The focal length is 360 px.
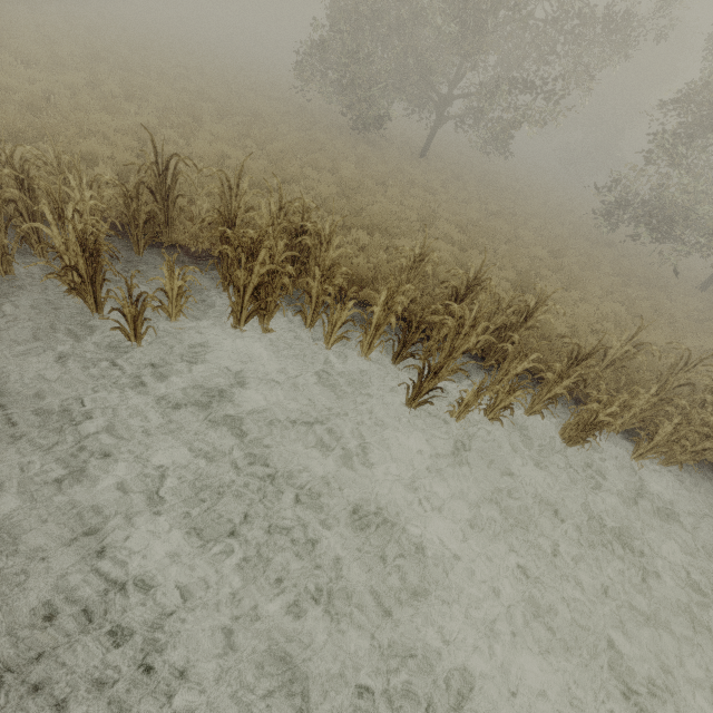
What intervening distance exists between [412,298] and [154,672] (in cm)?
702

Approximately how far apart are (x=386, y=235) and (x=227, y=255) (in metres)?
5.52

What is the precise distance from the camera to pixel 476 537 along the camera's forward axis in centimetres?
476

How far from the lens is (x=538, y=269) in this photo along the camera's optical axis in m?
12.4

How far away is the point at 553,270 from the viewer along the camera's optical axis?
1262 centimetres

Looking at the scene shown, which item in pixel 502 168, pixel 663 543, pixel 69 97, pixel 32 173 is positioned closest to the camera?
pixel 663 543

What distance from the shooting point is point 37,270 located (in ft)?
18.4

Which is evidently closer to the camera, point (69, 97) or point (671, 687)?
point (671, 687)

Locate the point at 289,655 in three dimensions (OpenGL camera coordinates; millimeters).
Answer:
(-624, -2768, -3299)

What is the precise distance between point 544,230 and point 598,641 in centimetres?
1714

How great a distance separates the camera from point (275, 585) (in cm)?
366

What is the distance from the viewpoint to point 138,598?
127 inches

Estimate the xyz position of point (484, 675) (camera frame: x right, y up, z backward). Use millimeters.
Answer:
(1322, -3308, -3695)

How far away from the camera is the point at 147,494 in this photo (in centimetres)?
386

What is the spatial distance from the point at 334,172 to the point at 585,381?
11.7 meters

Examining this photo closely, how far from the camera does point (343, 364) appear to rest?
20.7 feet

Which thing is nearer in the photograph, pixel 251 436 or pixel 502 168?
pixel 251 436

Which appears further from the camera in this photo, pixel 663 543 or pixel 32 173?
pixel 32 173

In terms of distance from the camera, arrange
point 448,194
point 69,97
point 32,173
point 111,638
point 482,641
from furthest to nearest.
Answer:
point 448,194 > point 69,97 > point 32,173 > point 482,641 > point 111,638

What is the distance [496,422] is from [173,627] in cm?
541

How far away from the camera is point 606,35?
16453mm

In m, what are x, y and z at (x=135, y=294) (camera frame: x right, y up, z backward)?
(-3.67, 1.03, -5.92)
